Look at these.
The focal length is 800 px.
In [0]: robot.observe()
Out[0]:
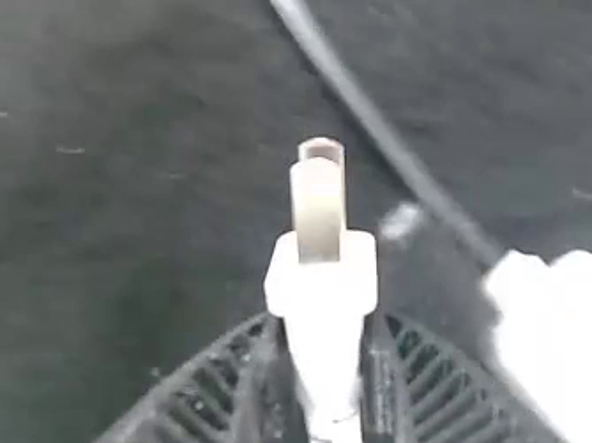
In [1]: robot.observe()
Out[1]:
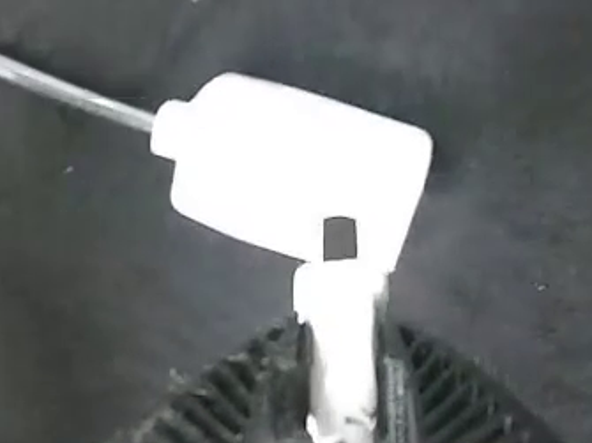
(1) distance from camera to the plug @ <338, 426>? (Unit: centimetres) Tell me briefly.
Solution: The depth is 12 centimetres.
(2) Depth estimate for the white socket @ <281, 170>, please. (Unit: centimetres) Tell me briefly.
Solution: About 16 centimetres.
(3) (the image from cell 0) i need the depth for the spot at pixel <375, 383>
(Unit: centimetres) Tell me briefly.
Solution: 12 centimetres from the camera.
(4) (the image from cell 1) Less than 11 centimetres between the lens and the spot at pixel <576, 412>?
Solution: No
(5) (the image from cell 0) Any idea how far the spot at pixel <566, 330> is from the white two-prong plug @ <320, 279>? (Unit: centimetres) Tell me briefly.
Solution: Around 5 centimetres, point to point.
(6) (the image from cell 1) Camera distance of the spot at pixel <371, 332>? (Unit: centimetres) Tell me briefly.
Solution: Somewhere near 12 centimetres.
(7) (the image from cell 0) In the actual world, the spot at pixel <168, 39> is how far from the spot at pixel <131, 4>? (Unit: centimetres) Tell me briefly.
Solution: About 1 centimetre apart.
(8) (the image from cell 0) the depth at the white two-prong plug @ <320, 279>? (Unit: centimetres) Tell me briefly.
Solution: Approximately 12 centimetres.
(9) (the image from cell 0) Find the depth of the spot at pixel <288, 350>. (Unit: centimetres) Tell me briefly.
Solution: It's roughly 12 centimetres from the lens.
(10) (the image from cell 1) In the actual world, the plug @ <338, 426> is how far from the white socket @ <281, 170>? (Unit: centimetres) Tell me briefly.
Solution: Close to 6 centimetres.
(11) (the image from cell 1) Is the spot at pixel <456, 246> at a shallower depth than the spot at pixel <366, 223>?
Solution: No
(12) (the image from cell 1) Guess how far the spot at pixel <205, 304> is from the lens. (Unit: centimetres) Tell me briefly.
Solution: It's roughly 20 centimetres from the lens.
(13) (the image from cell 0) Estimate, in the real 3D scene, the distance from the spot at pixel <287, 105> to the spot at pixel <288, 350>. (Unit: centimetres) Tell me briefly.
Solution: About 6 centimetres.
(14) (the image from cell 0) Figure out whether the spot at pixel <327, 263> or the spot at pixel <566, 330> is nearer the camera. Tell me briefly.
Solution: The spot at pixel <327, 263> is closer.
